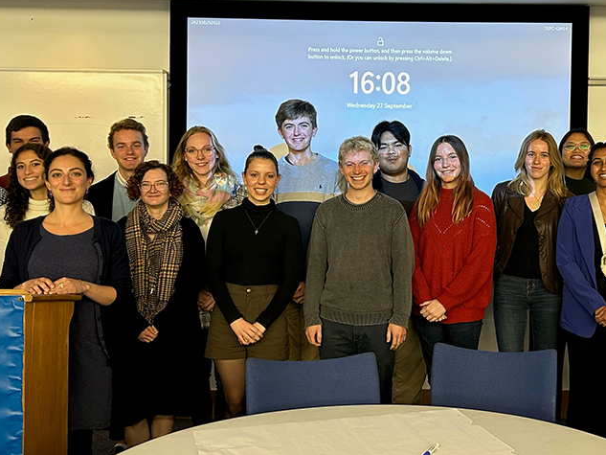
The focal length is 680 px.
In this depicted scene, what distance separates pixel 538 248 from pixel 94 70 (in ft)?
11.5

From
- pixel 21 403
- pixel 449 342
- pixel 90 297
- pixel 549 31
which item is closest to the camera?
pixel 21 403

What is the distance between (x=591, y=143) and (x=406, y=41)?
1688mm

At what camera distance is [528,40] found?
5.01 m

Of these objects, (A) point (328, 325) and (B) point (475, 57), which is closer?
(A) point (328, 325)

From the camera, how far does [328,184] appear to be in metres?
4.02

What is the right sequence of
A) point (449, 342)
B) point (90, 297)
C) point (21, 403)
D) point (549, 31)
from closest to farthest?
point (21, 403) < point (90, 297) < point (449, 342) < point (549, 31)

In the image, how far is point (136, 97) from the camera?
5144 millimetres

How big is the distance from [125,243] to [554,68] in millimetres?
3511

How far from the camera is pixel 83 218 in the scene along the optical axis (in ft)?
9.97

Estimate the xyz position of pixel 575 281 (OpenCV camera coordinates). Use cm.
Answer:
(131, 26, 316)

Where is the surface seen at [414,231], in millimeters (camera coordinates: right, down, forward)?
(576, 20, 3487)

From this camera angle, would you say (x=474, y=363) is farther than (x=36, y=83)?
No

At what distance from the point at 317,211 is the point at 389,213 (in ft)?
1.15

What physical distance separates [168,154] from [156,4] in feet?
3.66

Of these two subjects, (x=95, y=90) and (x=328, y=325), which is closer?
(x=328, y=325)

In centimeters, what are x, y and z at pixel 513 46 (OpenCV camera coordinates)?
(160, -138, 503)

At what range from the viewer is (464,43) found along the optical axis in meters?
5.08

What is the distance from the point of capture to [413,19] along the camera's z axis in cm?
507

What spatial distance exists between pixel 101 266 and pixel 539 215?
212 centimetres

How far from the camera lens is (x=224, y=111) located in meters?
5.21

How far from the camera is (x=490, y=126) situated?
16.7 ft

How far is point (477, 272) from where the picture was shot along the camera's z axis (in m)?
3.30
